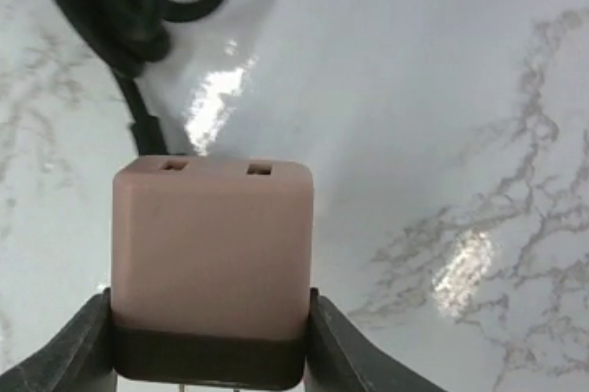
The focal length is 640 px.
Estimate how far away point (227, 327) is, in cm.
12.4
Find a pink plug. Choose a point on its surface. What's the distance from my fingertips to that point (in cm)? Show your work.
Where the fingertips would meet: pixel (212, 311), depth ≈ 14.9 cm
Pink plug: pixel (212, 245), depth ≈ 12.1 cm
Ahead = object depth − fingertip depth = 12.1 − 14.9 = -2.8 cm
Right of the fingertips ≈ 0.0 cm
Down from the fingertips ≈ -1.6 cm
Distance = √(ahead² + right² + down²) = √((-2.8)² + 0.0² + (-1.6)²) = 3.2 cm
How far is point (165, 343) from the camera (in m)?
0.12
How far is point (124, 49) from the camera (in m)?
0.21
